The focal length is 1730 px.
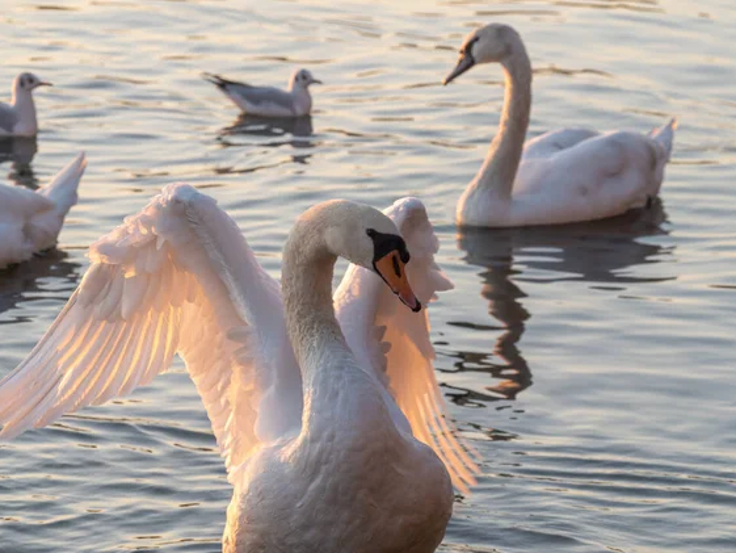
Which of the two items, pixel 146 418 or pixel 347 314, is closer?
pixel 347 314

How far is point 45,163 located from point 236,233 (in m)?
7.94

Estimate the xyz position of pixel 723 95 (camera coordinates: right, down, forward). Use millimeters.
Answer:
(3179, -1619, 15501)

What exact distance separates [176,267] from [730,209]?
664 cm

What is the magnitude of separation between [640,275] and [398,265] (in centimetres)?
600

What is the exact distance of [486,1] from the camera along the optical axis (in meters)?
19.5

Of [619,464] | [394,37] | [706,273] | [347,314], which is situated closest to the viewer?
[347,314]

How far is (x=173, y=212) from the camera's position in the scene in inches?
254

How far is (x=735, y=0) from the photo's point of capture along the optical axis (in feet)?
61.8

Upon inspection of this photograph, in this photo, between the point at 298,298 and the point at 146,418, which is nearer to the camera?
the point at 298,298

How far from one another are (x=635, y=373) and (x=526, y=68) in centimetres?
428

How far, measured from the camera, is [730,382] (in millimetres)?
9180

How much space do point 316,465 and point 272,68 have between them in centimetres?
1203

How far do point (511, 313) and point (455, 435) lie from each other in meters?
2.86

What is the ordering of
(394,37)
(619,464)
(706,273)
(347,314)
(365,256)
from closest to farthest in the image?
(365,256)
(347,314)
(619,464)
(706,273)
(394,37)

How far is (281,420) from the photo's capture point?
257 inches

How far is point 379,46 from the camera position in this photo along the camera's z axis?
57.6ft

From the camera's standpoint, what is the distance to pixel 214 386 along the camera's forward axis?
23.5ft

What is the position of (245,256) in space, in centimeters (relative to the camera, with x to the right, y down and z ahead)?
(-46, -7, 658)

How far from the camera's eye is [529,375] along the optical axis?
9430mm

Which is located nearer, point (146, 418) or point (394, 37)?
point (146, 418)

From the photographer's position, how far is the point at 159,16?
19.0 meters

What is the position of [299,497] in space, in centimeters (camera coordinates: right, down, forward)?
(-23, 75, 591)
